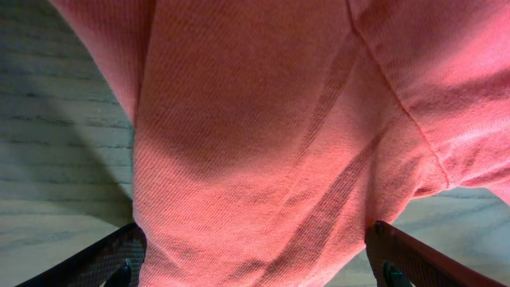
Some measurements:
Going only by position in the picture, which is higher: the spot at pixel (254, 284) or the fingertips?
The fingertips.
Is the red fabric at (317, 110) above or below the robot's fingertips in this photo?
Above.
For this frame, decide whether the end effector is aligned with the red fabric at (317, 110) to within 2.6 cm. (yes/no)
No.
